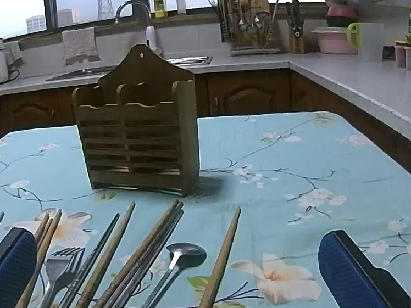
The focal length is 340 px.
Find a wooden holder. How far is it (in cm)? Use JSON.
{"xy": [139, 135], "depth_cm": 41.0}
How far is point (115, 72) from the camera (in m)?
0.465
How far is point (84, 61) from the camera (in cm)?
202.1
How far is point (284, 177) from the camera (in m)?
0.421
